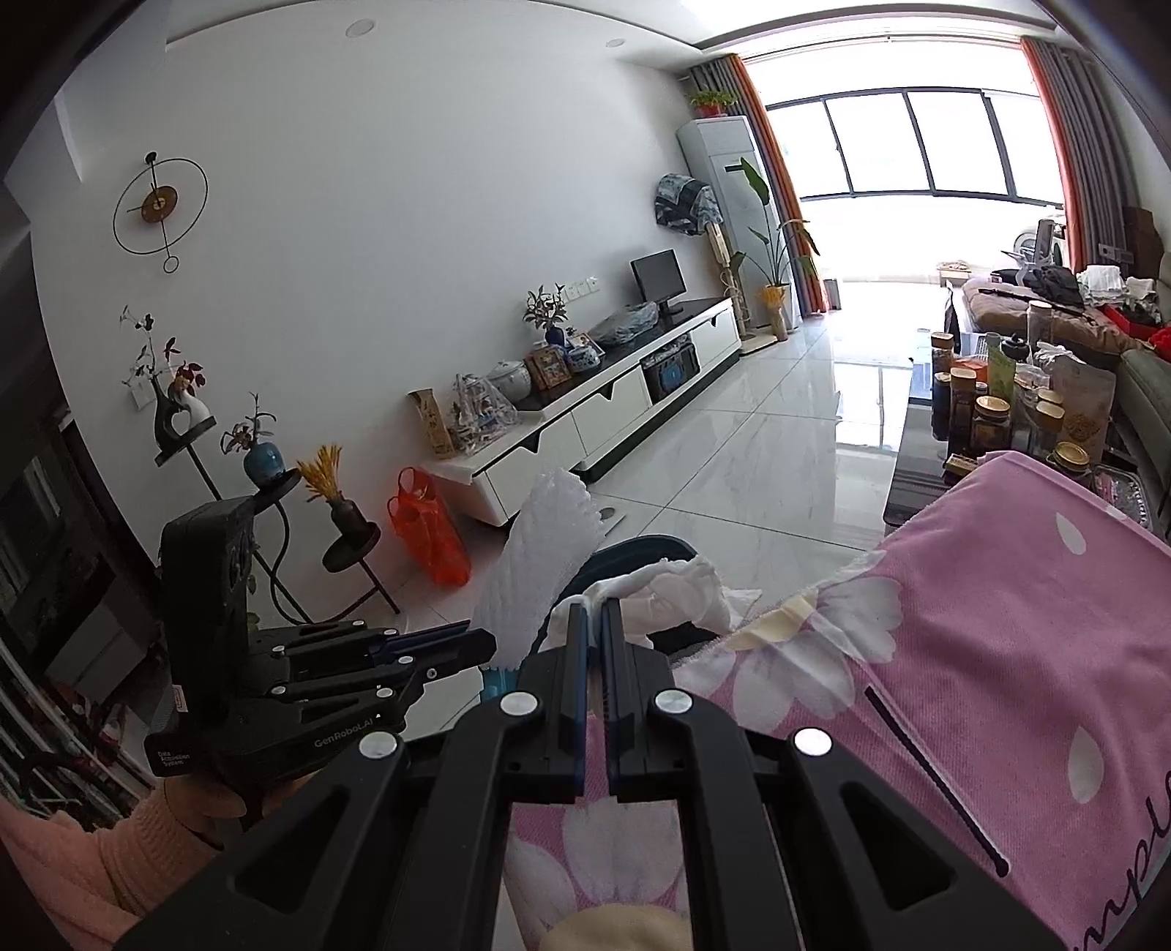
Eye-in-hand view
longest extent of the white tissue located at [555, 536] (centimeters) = 9.6
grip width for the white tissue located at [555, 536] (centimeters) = 3.8
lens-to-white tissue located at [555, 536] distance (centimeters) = 23.8
